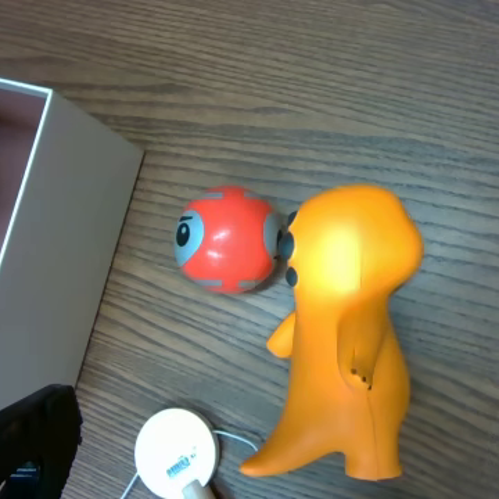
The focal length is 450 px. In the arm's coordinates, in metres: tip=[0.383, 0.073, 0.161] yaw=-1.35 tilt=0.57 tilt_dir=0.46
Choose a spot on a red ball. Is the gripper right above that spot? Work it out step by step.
Red ball: pixel (228, 223)
Spot straight below the gripper: (321, 355)
Gap right in the picture ≈ -0.046 m
Gap up in the picture ≈ 0.063 m
Picture right, in the arm's axes = (cos(yaw), sin(yaw)) = (cos(-1.35), sin(-1.35)) = (0.219, -0.976)
Picture up, in the arm's axes = (-sin(yaw), cos(yaw)) = (0.976, 0.219)
Move = gap right × picture right + gap up × picture up = -0.046 × (0.219, -0.976) + 0.063 × (0.976, 0.219) = (0.051, 0.059) m
Goal = tip + move = (0.383, 0.073) + (0.051, 0.059) = (0.434, 0.132) m
Distance to move = √(0.051² + 0.059²) = 0.078 m
Lined up (within 0.02 m)? 0.078 ≥ 0.02, so no
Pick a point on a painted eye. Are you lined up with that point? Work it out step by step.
Painted eye: pixel (191, 228)
Spot straight below the gripper: (321, 355)
Gap right in the picture ≈ -0.065 m
Gap up in the picture ≈ 0.061 m
Picture right, in the arm's axes = (cos(yaw), sin(yaw)) = (cos(-1.35), sin(-1.35)) = (0.219, -0.976)
Picture up, in the arm's axes = (-sin(yaw), cos(yaw)) = (0.976, 0.219)
Move = gap right × picture right + gap up × picture up = -0.065 × (0.219, -0.976) + 0.061 × (0.976, 0.219) = (0.045, 0.077) m
Goal = tip + move = (0.383, 0.073) + (0.045, 0.077) = (0.428, 0.150) m
Distance to move = √(0.045² + 0.077²) = 0.089 m
Lined up (within 0.02 m)? 0.089 ≥ 0.02, so no
